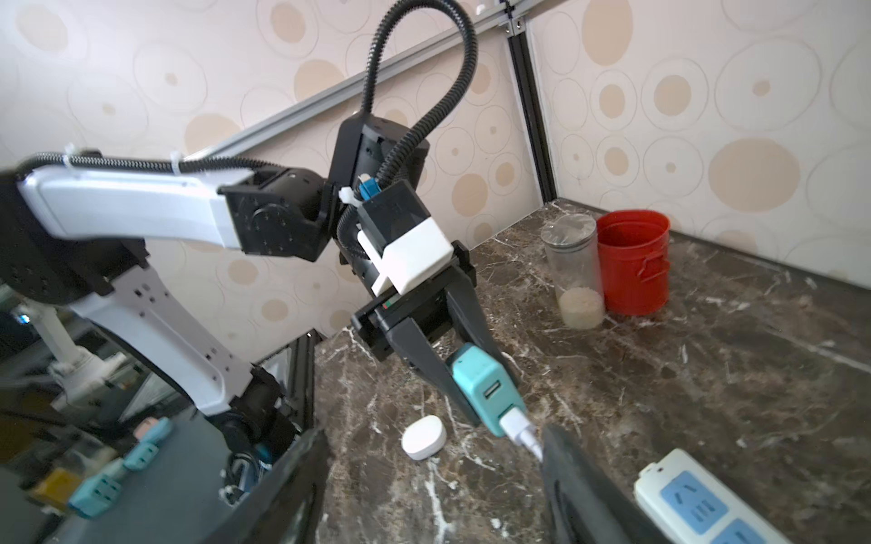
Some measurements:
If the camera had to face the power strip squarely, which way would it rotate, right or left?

right

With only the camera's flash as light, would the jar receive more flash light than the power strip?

no

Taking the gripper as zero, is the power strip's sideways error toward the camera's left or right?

right

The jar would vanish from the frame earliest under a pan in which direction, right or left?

left

